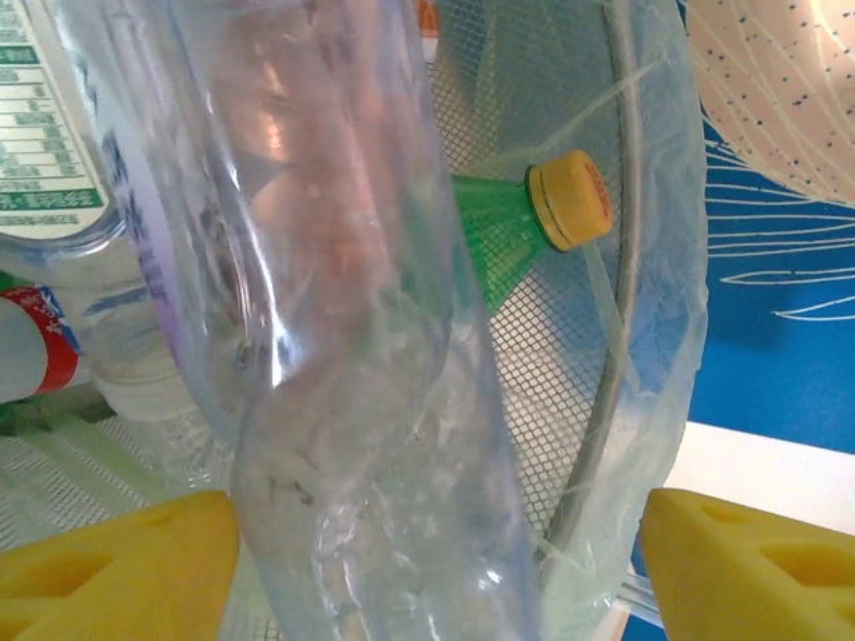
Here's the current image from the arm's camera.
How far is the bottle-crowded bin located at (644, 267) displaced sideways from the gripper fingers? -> It comes to 78 millimetres right.
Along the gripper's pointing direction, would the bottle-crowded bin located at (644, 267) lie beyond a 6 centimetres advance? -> yes
